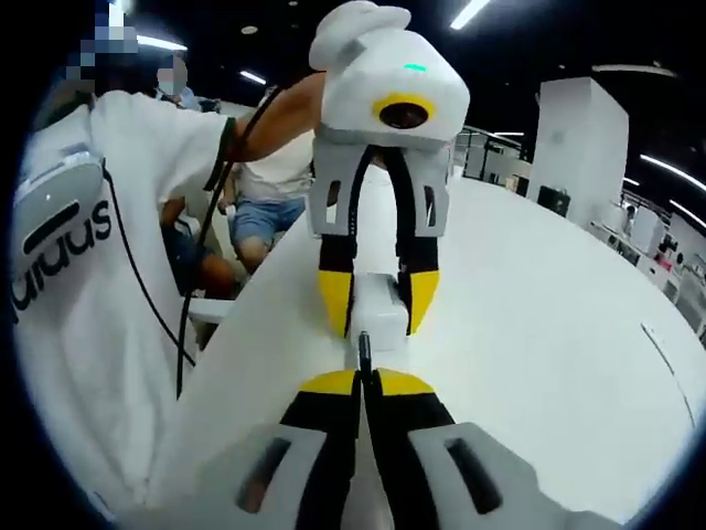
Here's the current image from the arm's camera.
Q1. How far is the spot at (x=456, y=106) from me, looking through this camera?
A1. About 8.1 cm.

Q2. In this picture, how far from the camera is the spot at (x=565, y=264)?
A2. About 34.0 cm.

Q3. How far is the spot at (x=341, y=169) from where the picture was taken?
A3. About 13.3 cm.

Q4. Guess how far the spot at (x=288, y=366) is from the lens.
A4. About 13.7 cm.

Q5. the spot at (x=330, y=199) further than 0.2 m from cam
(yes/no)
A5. No.

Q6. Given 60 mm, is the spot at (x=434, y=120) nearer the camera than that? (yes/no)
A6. No.

